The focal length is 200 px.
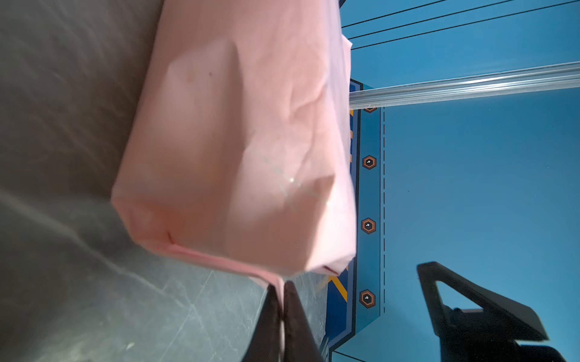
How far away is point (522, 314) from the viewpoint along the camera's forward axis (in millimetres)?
139

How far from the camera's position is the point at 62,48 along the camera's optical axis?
7.0 centimetres

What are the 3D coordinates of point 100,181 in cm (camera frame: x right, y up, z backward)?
(-7.3, -0.1, -8.2)

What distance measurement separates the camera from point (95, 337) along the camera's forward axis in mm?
81

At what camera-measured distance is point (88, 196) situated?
0.078 metres

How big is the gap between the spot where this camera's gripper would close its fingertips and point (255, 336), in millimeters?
31

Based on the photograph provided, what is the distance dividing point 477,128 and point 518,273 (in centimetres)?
36.9

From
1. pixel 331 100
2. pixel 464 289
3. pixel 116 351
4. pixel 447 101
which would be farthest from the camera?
pixel 447 101

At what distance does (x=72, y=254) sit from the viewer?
74 millimetres

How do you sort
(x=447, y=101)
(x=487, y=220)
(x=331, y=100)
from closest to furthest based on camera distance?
(x=331, y=100) < (x=487, y=220) < (x=447, y=101)

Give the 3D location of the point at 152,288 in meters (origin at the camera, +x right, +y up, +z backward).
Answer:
(-0.066, -0.052, -0.103)

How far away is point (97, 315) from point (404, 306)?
700 millimetres

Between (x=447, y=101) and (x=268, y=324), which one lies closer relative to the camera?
(x=268, y=324)

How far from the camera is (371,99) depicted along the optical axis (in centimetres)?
71.1

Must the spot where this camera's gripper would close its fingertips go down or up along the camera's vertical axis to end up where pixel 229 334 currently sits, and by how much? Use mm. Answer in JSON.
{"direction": "down", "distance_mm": 66}

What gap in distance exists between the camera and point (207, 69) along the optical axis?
0.066 m

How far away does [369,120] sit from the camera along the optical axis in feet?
2.367

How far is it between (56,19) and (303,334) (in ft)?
0.418

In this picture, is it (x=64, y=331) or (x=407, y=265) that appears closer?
(x=64, y=331)

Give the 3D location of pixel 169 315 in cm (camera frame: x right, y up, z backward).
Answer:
(-6.2, -7.1, -11.2)

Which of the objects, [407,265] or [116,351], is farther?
[407,265]

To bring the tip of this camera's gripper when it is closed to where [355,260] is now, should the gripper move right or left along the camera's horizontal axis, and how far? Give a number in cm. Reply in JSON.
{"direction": "right", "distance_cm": 22.6}

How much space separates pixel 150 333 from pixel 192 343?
0.119 ft

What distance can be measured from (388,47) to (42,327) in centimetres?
70.5

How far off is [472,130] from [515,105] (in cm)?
11.6

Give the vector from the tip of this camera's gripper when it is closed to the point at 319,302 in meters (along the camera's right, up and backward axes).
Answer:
(0.088, -0.226, -0.388)

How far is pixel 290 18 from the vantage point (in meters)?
0.061
